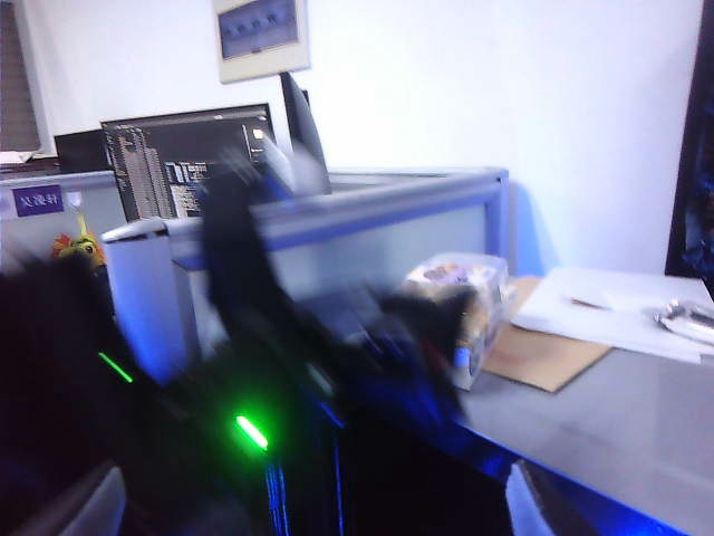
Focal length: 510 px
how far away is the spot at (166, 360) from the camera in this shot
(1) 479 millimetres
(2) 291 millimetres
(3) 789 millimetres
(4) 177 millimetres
(1)
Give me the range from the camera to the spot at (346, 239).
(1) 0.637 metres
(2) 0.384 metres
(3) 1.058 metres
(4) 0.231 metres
(1)
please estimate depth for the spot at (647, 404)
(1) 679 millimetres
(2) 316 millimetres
(2)
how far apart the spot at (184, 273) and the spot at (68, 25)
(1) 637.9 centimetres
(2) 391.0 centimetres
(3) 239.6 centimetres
(3)
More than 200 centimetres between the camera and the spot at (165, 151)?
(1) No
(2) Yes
(1)
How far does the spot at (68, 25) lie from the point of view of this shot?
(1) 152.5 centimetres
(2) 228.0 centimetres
(2)
